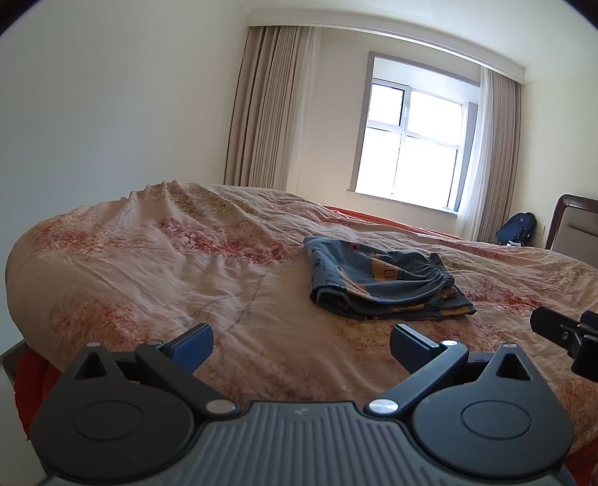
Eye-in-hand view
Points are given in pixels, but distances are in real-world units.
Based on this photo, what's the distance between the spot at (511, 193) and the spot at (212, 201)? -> 3.18 m
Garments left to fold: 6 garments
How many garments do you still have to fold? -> I still have 6 garments left to fold.
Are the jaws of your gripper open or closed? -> The jaws of my gripper are open.
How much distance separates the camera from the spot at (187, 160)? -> 2.03 m
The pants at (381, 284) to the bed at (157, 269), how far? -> 0.28 m
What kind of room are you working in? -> I am working in a bedroom.
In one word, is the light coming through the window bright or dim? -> Bright
